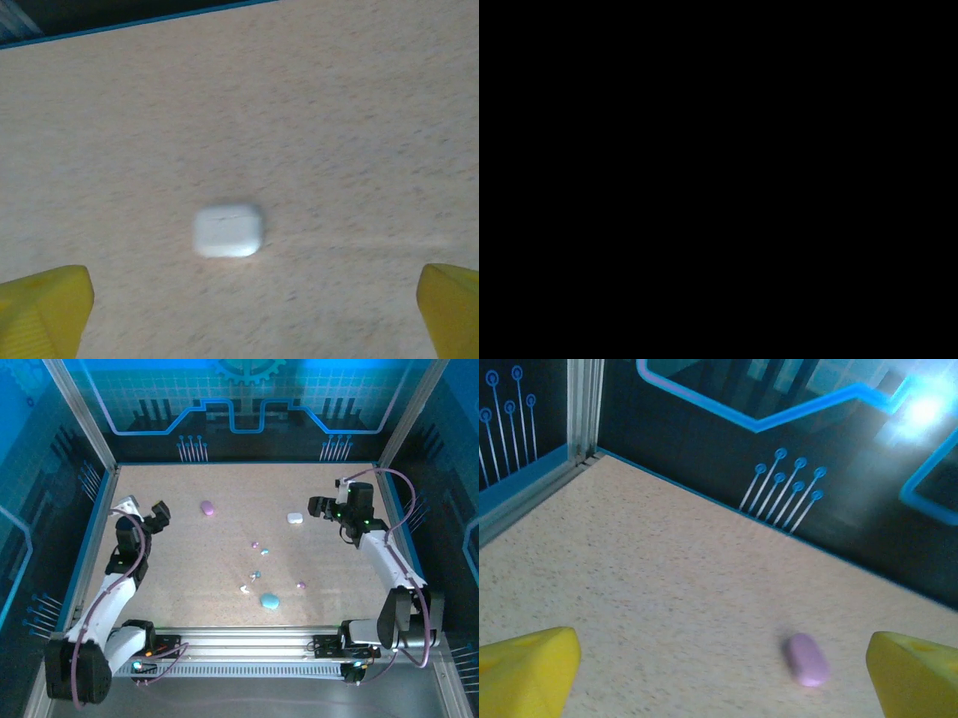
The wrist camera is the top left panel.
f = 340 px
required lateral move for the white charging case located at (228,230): Left.
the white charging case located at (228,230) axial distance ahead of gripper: 151 millimeters.
